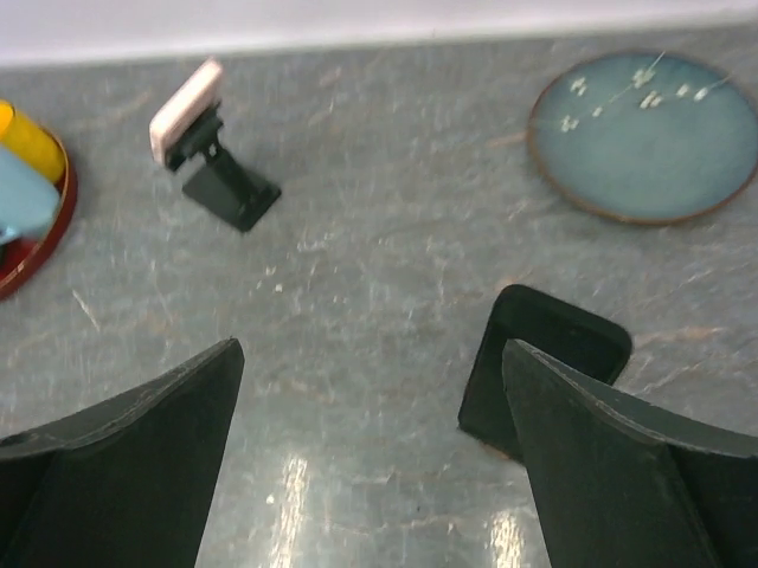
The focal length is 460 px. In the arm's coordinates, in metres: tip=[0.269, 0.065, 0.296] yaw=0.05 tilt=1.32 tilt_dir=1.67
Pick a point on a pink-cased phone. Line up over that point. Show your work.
Pink-cased phone: at (196, 95)
Where the gripper would land: (436, 449)
Offset right in the image ≈ -0.149 m
Offset up in the image ≈ 0.235 m
Image right, in the arm's axes = (cos(yaw), sin(yaw)) = (cos(0.05), sin(0.05)) = (0.999, 0.050)
Image up, in the arm's axes = (-sin(yaw), cos(yaw)) = (-0.050, 0.999)
Move = offset right × image right + offset up × image up = -0.149 × (0.999, 0.050) + 0.235 × (-0.050, 0.999) = (-0.161, 0.227) m
Goal = tip + move = (0.269, 0.065) + (-0.161, 0.227) = (0.108, 0.292) m
Distance to move = √((-0.161)² + 0.227²) = 0.278 m
Lined up to begin with (within 0.02 m)? 0.278 ≥ 0.02, so no
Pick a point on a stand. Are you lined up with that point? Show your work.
Stand: at (238, 195)
Where the gripper would land: (436, 449)
Offset right in the image ≈ -0.191 m
Offset up in the image ≈ 0.259 m
Image right, in the arm's axes = (cos(yaw), sin(yaw)) = (cos(0.05), sin(0.05)) = (0.999, 0.050)
Image up, in the arm's axes = (-sin(yaw), cos(yaw)) = (-0.050, 0.999)
Move = offset right × image right + offset up × image up = -0.191 × (0.999, 0.050) + 0.259 × (-0.050, 0.999) = (-0.204, 0.249) m
Goal = tip + move = (0.269, 0.065) + (-0.204, 0.249) = (0.065, 0.314) m
Distance to move = √((-0.204)² + 0.249²) = 0.322 m
Lined up (within 0.02 m)? 0.322 ≥ 0.02, so no
